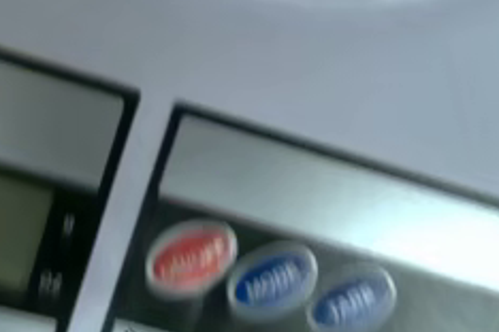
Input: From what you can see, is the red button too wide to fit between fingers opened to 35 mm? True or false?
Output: false
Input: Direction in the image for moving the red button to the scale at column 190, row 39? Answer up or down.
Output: up
